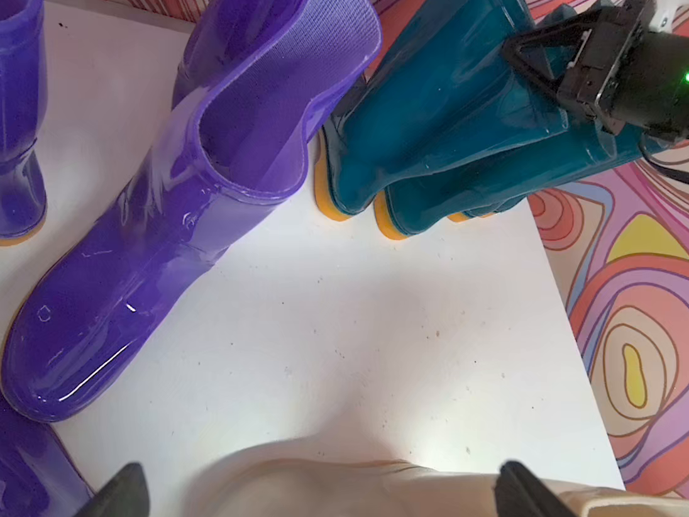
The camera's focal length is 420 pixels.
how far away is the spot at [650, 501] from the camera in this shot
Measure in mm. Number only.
238

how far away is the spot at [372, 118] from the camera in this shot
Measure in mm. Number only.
451

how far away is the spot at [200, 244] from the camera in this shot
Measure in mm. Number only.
265

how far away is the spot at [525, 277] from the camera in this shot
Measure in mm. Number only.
725

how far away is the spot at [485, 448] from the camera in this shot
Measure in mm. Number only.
560

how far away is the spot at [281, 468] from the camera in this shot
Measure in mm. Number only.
380

